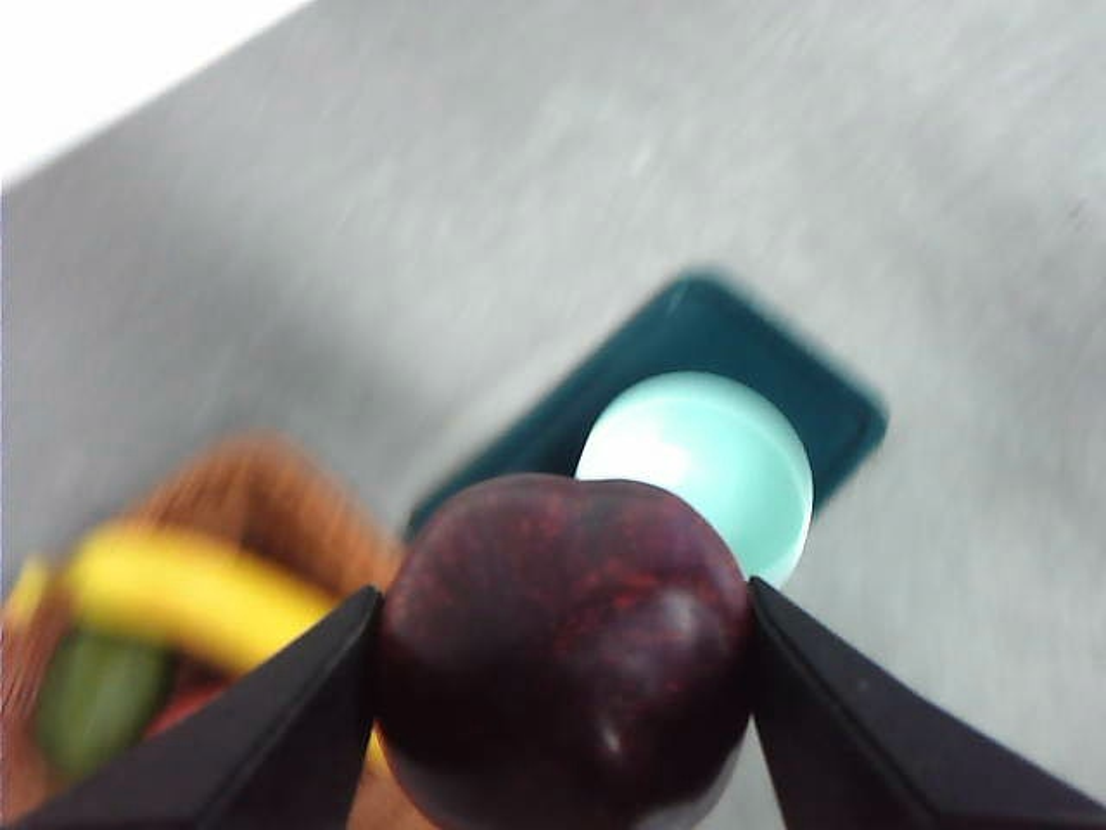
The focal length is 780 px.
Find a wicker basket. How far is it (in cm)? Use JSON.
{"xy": [251, 491], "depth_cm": 40.1}
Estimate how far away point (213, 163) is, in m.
0.533
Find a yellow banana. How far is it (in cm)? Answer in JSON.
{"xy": [182, 588], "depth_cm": 35.6}
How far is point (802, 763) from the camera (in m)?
0.094
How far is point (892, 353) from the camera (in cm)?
50.4
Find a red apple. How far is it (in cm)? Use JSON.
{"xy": [565, 630], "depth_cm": 9.6}
